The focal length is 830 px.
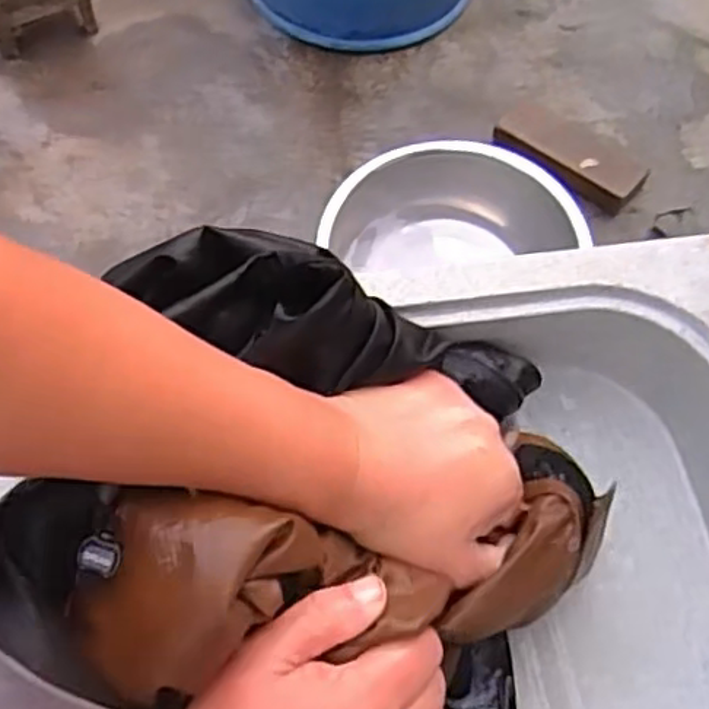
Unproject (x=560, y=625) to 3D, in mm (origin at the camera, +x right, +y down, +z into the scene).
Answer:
(108, 143, 488)

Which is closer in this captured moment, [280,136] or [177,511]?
[177,511]

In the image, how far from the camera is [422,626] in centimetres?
38.9

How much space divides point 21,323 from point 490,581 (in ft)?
0.858

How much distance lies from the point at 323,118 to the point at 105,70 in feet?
1.636

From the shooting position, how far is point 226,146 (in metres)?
1.740

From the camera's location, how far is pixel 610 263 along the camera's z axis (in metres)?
0.502

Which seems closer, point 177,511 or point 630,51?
point 177,511

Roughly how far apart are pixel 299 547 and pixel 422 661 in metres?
0.072

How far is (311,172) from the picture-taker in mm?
1715

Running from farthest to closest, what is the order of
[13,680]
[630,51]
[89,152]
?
[630,51] → [89,152] → [13,680]

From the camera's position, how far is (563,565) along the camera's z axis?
44.4 centimetres

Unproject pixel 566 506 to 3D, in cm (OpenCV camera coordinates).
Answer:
(10.4, 7.4, 44.7)

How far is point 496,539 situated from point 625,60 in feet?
5.478

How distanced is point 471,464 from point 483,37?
160.5 cm

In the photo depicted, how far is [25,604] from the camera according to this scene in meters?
0.334

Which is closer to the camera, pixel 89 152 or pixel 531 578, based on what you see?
pixel 531 578

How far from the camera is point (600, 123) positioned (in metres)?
1.676

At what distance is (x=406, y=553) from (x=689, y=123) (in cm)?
155.8

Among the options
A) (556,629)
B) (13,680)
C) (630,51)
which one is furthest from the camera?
(630,51)

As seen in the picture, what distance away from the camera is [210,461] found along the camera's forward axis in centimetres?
35.7

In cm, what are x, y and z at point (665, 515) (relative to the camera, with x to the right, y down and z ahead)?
(17.9, 9.1, 52.8)

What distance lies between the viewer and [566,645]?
0.484 meters
